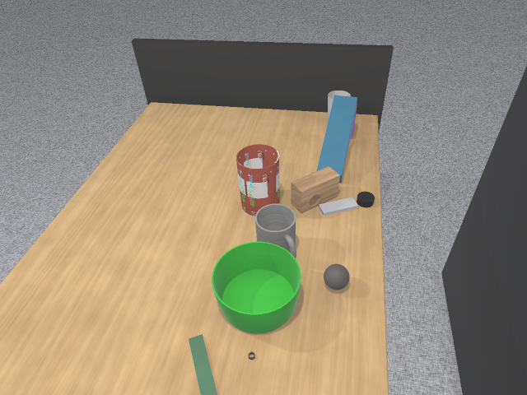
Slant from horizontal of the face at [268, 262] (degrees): 82°
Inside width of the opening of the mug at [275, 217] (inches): 2.6in
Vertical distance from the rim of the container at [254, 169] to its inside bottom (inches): 4.5in
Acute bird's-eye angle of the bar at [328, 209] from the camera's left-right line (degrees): 15°
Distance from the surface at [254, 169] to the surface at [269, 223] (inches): 4.1in
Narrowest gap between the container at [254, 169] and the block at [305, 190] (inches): 0.9in
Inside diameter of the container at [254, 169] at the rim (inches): 3.1in
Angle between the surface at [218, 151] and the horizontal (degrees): 0°
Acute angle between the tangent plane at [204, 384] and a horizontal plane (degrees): 0°
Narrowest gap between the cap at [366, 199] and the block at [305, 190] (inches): 1.6in
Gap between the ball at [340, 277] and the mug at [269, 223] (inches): 2.1in
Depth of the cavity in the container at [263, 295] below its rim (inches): 2.5in
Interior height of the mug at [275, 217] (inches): 3.2in
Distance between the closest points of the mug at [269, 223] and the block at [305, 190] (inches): 2.8in
